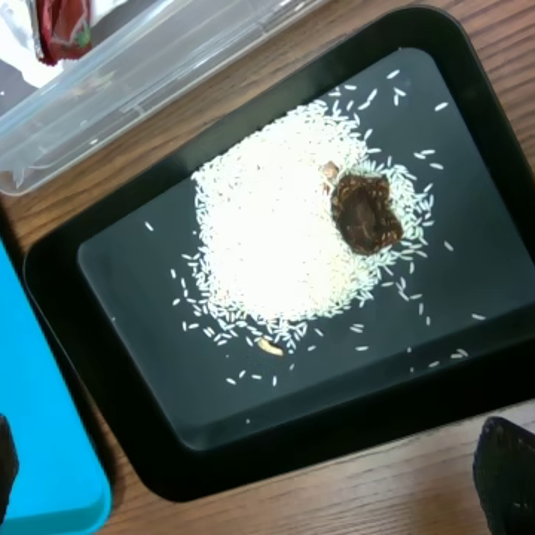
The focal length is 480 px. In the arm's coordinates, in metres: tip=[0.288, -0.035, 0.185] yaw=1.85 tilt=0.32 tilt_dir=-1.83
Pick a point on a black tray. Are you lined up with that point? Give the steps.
Black tray: pixel (211, 436)
Where the gripper would land: (336, 245)
Error right in the image ≈ -0.077 m
Error up in the image ≈ -0.141 m
Image right, in the arm's axes = (cos(yaw), sin(yaw)) = (cos(1.85), sin(1.85)) = (-0.276, 0.961)
Image up, in the arm's axes = (-sin(yaw), cos(yaw)) = (-0.961, -0.276)
Move = error right · image right + error up · image up = -0.077 · (-0.276, 0.961) + (-0.141) · (-0.961, -0.276) = (0.157, -0.035) m
New position = tip + move = (0.288, -0.035) + (0.157, -0.035) = (0.445, -0.070) m
Distance to move = √(0.157² + (-0.035)²) = 0.161 m
Lined up (within 0.02 m)? 0.161 ≥ 0.02, so no
